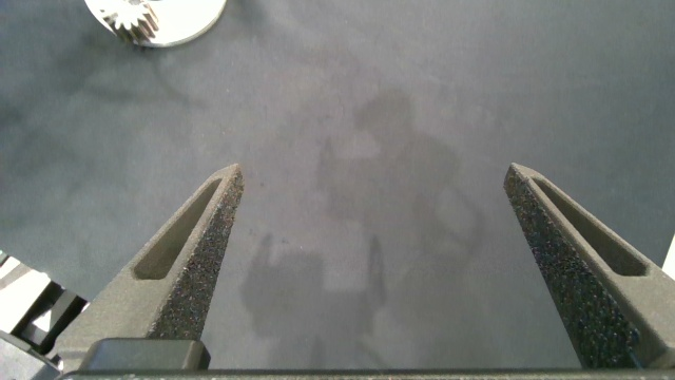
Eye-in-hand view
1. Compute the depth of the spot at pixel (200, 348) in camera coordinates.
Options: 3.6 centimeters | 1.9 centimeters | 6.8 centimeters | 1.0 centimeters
6.8 centimeters
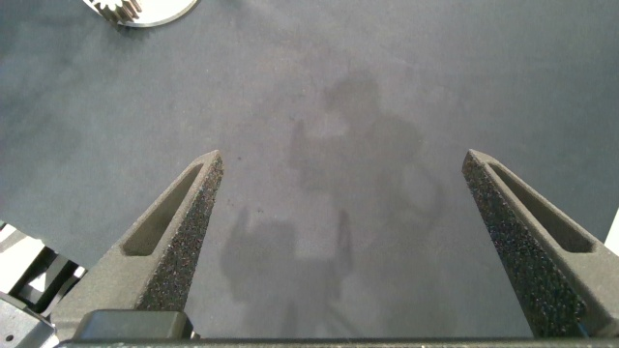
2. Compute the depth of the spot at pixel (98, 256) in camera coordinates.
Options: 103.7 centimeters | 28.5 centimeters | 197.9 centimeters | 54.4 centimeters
28.5 centimeters
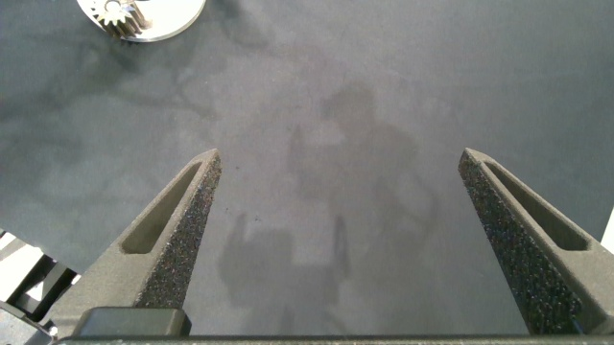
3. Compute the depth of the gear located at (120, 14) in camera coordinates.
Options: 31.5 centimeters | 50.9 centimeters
31.5 centimeters
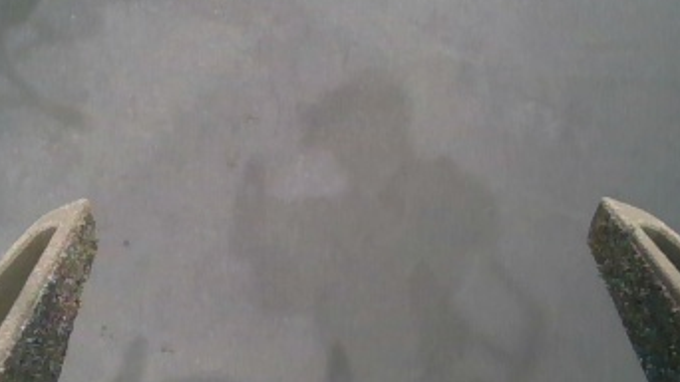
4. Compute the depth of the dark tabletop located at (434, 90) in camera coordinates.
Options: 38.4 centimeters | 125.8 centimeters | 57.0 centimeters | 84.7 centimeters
38.4 centimeters
